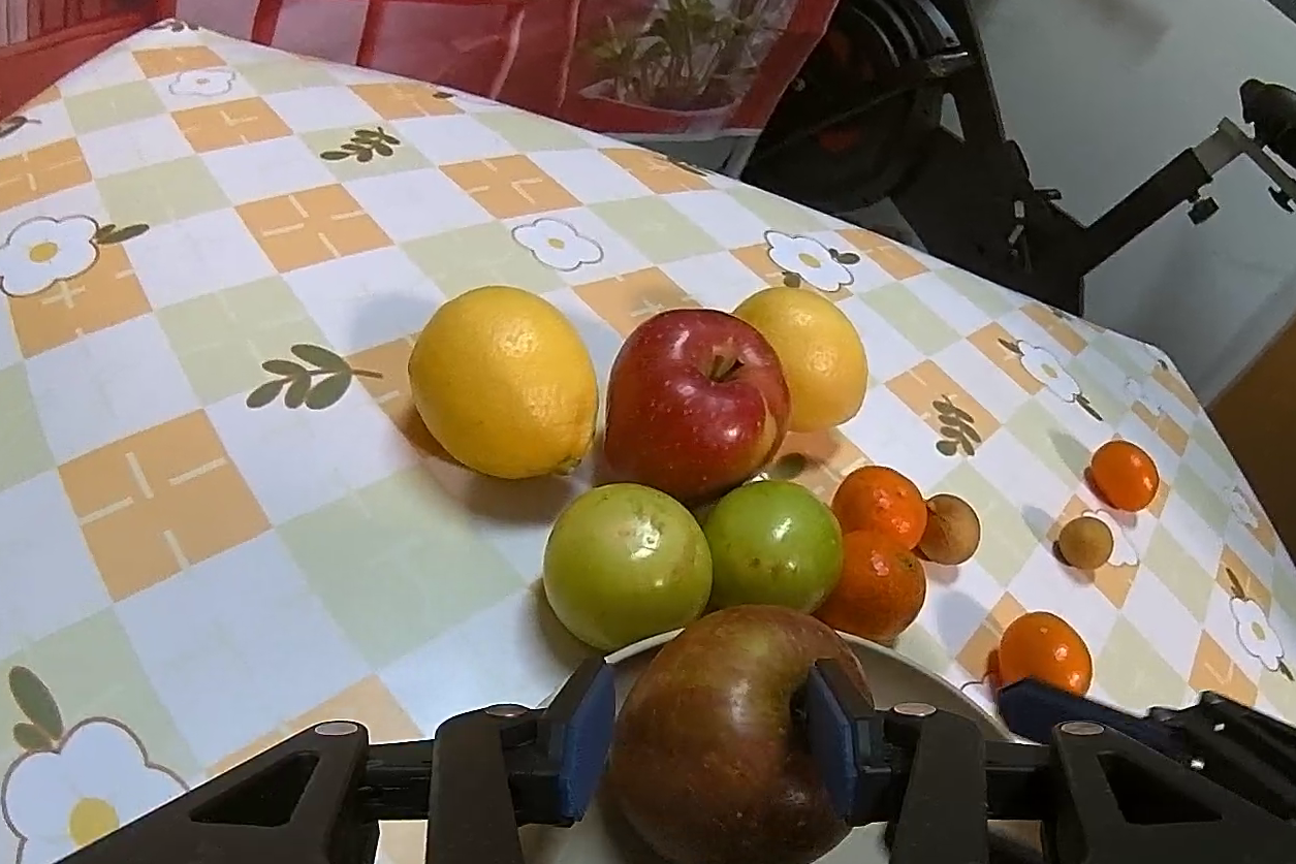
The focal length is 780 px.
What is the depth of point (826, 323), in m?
0.29
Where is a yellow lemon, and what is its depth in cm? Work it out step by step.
Position in the image: (809, 330)
Opposite edges: (779, 287), (843, 421)
Apparent span = sqrt((843 - 779)^2 + (421 - 287)^2) = 148 px
Actual span ≈ 5.8 cm
Depth = focal length * actual span / apparent span = 780 * 5.8 / 148 = 30.6 cm
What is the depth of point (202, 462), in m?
0.20
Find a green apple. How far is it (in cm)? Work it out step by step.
Position in the image: (625, 560)
Opposite edges: (545, 589), (703, 535)
Apparent span = sqrt((703 - 545)^2 + (589 - 535)^2) = 167 px
Actual span ≈ 4.6 cm
Depth = focal length * actual span / apparent span = 780 * 4.6 / 167 = 21.5 cm
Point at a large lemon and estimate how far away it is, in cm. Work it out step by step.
Position in the image: (504, 387)
Opposite edges: (489, 286), (517, 478)
Apparent span = sqrt((517 - 489)^2 + (478 - 286)^2) = 194 px
Actual span ≈ 5.9 cm
Depth = focal length * actual span / apparent span = 780 * 5.9 / 194 = 23.7 cm
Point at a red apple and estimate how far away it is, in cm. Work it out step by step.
Position in the image: (699, 391)
Opposite edges: (612, 369), (782, 439)
Apparent span = sqrt((782 - 612)^2 + (439 - 369)^2) = 184 px
Actual span ≈ 5.8 cm
Depth = focal length * actual span / apparent span = 780 * 5.8 / 184 = 24.6 cm
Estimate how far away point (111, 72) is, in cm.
30.2
